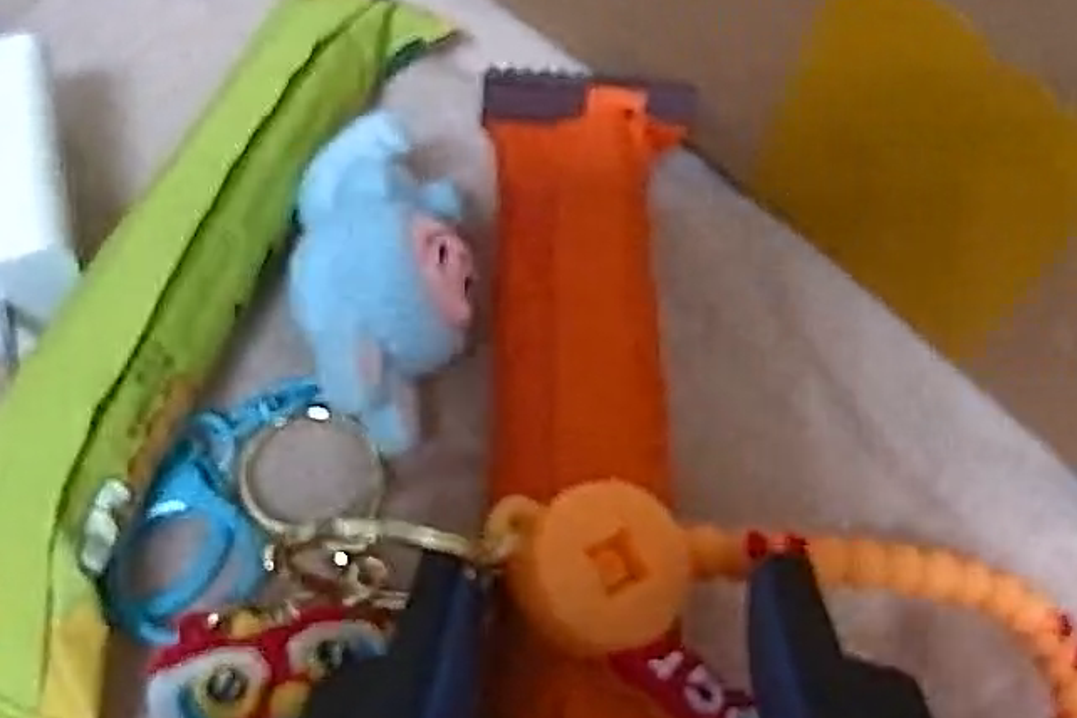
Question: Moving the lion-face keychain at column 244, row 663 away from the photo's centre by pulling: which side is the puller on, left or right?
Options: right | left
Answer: left

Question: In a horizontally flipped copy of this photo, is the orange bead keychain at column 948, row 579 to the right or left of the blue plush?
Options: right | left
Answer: left

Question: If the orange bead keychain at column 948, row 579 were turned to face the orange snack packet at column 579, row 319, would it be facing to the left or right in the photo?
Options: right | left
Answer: left

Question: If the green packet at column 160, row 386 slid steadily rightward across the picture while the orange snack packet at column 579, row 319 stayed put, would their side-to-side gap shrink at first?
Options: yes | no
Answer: yes

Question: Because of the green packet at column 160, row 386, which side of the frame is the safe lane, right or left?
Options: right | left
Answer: right

